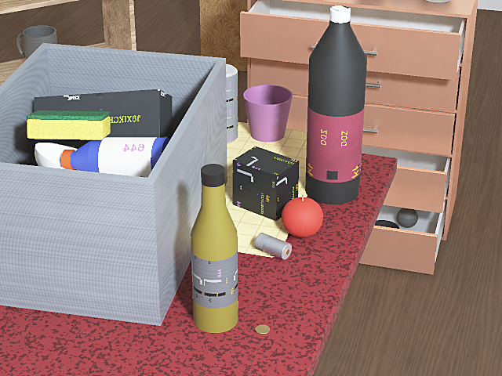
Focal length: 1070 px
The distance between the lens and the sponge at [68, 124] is 1.51 m.
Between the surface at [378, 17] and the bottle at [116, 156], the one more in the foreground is the bottle at [116, 156].
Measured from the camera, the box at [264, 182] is 1.63 m away.
